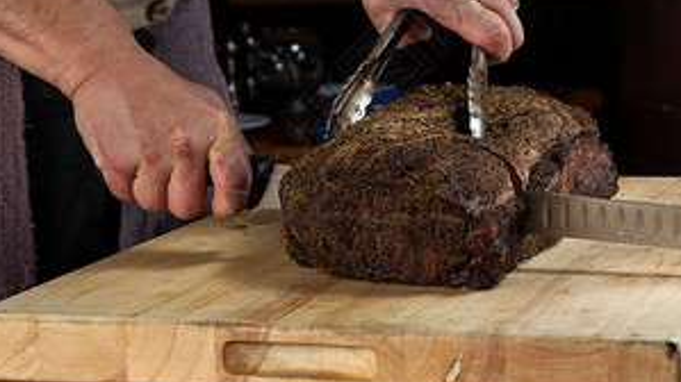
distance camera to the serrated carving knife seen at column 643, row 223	4.8 ft
